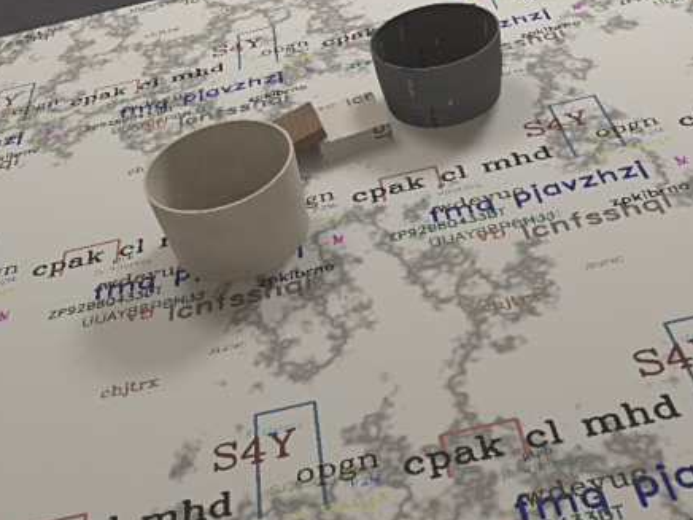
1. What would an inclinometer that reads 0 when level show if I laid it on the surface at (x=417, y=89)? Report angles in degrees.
87°
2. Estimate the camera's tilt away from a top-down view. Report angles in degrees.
50°
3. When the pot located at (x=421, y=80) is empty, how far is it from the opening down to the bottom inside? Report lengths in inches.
2 inches
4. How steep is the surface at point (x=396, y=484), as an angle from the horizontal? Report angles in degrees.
0°
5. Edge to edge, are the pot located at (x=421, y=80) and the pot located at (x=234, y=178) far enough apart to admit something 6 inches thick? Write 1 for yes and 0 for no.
0
